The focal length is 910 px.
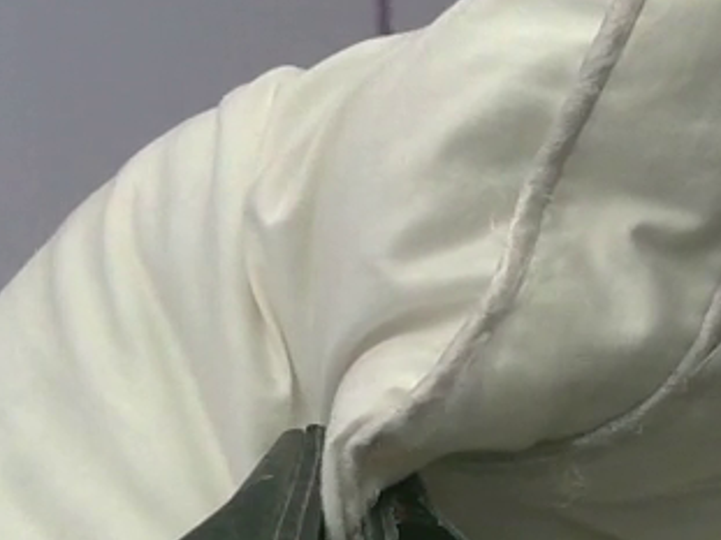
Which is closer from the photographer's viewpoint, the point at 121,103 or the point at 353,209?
the point at 353,209

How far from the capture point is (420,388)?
0.109 metres

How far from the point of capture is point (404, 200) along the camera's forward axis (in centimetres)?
12.2

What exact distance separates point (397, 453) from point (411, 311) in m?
0.018

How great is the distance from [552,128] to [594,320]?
0.082ft

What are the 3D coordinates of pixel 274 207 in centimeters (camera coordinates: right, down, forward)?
(-1.5, -1.1, 16.8)

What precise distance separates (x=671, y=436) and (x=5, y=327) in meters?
0.178

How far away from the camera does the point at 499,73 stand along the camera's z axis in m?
0.120

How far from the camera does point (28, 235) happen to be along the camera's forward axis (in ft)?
2.128

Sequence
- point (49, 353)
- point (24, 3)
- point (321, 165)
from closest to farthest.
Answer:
point (321, 165)
point (49, 353)
point (24, 3)

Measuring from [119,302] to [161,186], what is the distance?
3.0cm

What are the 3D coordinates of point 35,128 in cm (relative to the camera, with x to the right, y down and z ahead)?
(-22.3, -9.5, 63.9)

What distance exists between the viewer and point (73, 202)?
662 millimetres

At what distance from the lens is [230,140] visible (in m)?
0.206

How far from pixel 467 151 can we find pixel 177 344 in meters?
0.095

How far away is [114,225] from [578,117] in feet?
0.459

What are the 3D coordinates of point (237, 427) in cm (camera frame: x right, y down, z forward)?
(-2.2, 3.0, 16.6)

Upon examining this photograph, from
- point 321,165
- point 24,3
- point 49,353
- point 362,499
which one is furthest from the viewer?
point 24,3

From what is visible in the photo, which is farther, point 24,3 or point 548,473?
point 24,3

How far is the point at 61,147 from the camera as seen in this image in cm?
65.1

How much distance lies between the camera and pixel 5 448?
0.697 feet

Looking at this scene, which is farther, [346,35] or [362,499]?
[346,35]

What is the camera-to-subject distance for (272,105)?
204mm
